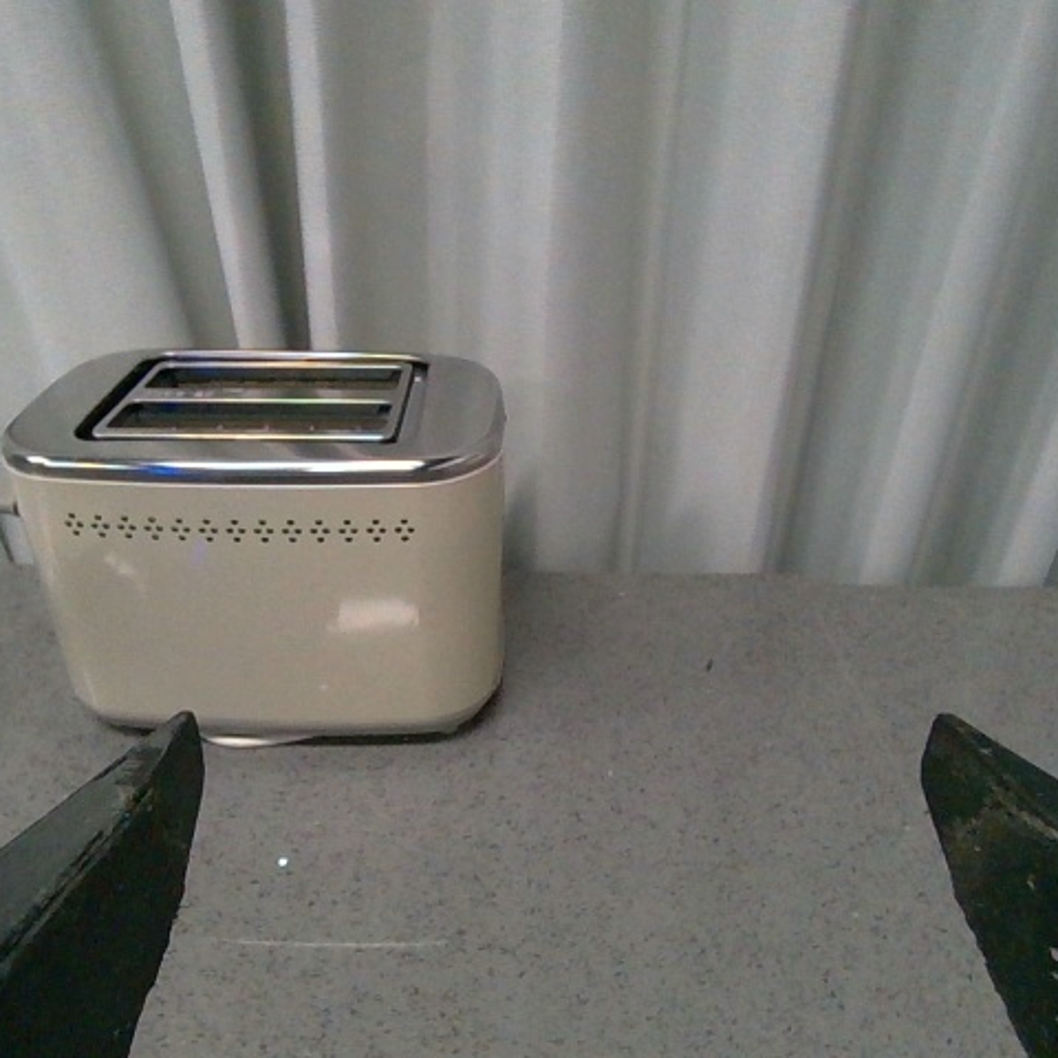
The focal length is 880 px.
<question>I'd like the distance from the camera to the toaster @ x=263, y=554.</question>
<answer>About 42.4 centimeters from the camera.</answer>
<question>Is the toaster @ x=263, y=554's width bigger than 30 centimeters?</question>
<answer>No</answer>
